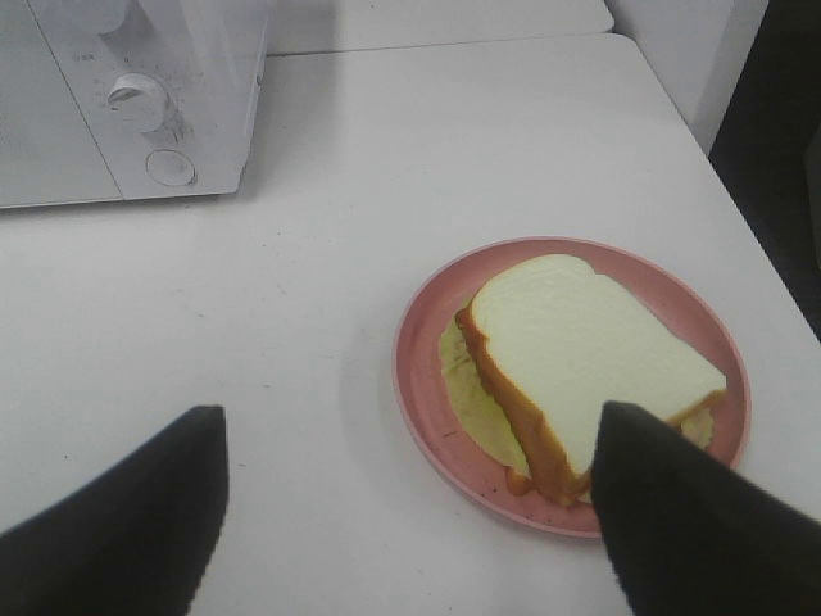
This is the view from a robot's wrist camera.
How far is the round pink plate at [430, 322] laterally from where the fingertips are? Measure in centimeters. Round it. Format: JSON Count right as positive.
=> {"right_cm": 2}
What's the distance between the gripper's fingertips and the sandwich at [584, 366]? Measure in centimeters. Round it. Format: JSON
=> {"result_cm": 25}
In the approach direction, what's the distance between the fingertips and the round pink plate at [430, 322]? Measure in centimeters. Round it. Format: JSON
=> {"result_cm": 29}
